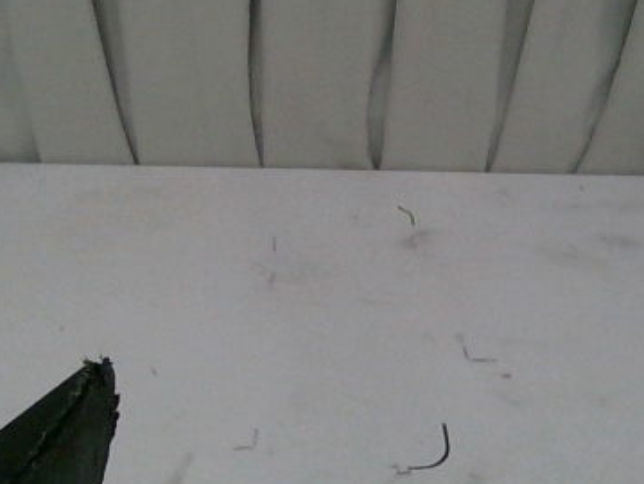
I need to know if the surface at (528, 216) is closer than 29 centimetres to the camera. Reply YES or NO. NO
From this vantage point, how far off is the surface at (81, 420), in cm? Its depth is about 8.8 centimetres.
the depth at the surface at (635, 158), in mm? Roughly 689 millimetres from the viewpoint.
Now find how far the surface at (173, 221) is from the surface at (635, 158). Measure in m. About 0.445 metres apart.
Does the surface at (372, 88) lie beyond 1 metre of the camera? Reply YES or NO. NO
